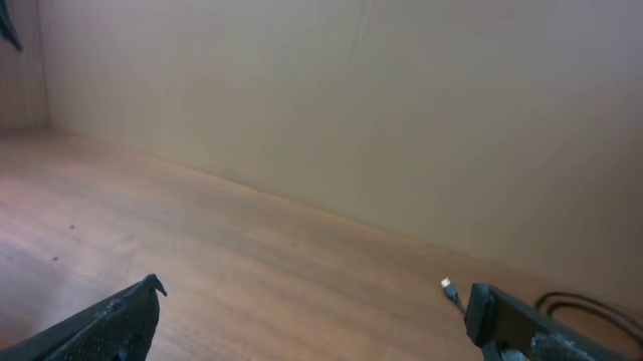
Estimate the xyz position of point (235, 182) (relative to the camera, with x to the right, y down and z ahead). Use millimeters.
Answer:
(-187, 6, 738)

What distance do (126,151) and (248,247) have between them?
0.500m

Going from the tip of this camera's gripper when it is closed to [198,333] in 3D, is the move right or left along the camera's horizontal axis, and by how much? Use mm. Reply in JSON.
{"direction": "left", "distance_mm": 125}

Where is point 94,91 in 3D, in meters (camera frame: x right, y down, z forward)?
(-0.568, -0.224, 0.821)

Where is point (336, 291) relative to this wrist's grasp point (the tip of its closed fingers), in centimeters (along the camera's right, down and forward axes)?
(2.4, 11.7, 34.7)

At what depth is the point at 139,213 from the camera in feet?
1.792

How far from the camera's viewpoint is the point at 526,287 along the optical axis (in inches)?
20.85

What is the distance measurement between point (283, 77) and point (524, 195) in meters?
0.478

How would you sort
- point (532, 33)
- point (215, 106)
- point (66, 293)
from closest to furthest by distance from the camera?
point (66, 293)
point (532, 33)
point (215, 106)

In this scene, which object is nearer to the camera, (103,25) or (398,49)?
(398,49)

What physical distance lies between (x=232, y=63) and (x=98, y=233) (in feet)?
1.305

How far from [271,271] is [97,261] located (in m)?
0.224

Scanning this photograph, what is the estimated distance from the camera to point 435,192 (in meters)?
0.591

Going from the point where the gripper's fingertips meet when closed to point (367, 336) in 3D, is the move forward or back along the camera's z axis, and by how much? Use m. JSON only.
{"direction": "forward", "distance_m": 0.281}

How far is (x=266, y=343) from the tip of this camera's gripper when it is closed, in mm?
290

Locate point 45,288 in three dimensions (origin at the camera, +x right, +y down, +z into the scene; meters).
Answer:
(-0.304, 0.122, 0.360)

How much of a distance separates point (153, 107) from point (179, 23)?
20.6 cm

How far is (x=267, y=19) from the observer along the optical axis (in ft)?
2.013

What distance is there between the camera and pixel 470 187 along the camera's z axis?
1.859 feet

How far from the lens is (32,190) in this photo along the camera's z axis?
1.816 ft

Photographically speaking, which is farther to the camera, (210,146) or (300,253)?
(210,146)

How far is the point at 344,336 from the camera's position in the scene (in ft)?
1.213

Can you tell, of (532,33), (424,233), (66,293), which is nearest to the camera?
(66,293)

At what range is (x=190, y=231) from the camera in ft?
1.707

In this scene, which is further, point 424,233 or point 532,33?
point 424,233

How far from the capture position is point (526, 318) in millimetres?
73

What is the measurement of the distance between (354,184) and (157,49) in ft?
1.735
